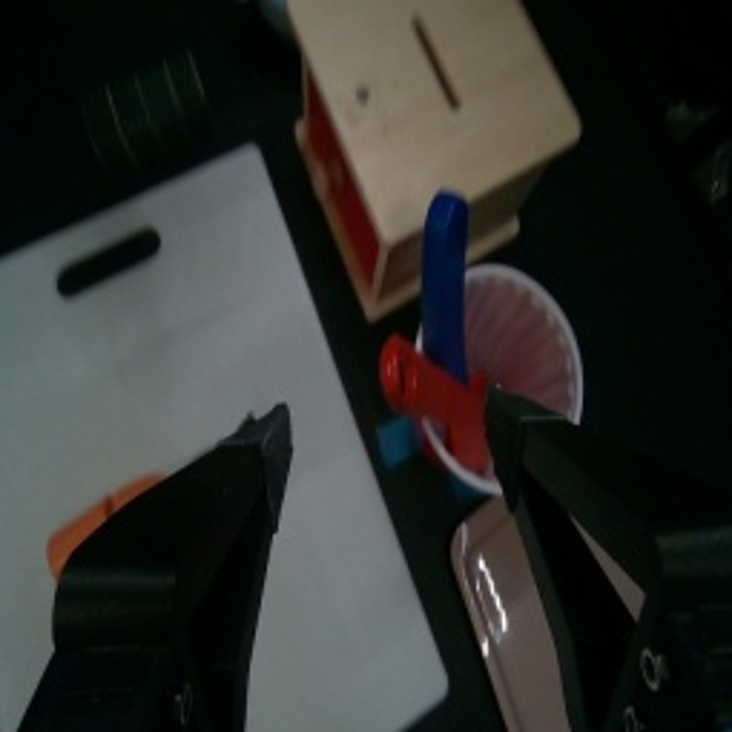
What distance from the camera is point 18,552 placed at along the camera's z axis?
333 millimetres

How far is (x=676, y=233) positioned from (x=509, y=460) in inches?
16.98

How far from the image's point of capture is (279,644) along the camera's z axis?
32.2 cm

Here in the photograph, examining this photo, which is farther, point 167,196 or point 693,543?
point 167,196

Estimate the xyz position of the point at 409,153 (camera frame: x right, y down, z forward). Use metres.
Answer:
(0.028, -0.104, 0.293)

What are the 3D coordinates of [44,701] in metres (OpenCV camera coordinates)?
(-0.048, 0.037, 0.066)

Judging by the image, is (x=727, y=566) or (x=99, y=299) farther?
(x=99, y=299)

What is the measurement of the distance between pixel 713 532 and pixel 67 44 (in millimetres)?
591

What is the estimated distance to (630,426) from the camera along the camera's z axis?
0.386m

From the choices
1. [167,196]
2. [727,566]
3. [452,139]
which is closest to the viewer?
[727,566]

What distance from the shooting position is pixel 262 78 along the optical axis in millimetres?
449

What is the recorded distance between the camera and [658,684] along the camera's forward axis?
72 millimetres

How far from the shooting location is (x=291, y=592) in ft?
1.092

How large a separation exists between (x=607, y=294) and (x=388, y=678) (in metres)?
0.320

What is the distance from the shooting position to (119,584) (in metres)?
0.071

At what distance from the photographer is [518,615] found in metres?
0.342

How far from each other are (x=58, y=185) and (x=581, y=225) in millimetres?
494
